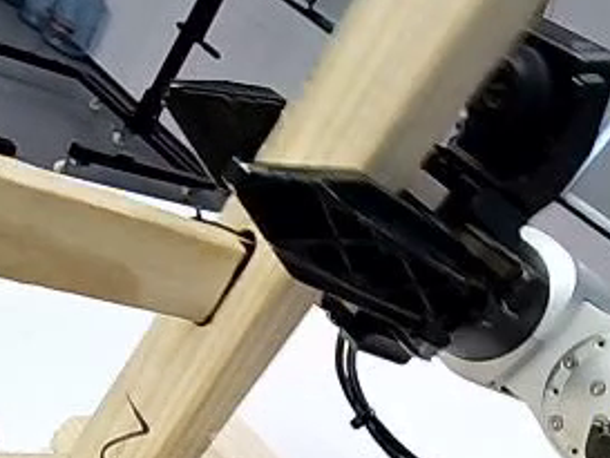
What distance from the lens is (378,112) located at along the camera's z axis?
17.6 centimetres

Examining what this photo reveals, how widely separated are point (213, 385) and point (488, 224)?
97mm

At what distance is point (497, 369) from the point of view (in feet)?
0.963

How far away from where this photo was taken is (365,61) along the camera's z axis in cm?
18.2

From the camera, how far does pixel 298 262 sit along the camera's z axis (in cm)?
17.9

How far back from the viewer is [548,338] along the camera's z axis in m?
0.281

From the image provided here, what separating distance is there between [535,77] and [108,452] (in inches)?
6.98

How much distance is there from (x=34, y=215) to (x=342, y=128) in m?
0.077

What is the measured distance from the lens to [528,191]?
21.1 cm

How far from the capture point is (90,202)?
168 millimetres

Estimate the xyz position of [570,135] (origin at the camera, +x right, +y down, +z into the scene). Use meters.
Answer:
(0.080, -0.027, 0.215)

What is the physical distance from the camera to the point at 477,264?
207 mm

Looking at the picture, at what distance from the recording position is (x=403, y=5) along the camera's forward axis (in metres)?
0.184

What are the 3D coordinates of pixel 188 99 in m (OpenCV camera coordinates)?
(-0.040, -0.043, 0.250)

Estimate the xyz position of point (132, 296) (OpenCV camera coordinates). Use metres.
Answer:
(-0.047, 0.018, 0.186)

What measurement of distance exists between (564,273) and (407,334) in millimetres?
105
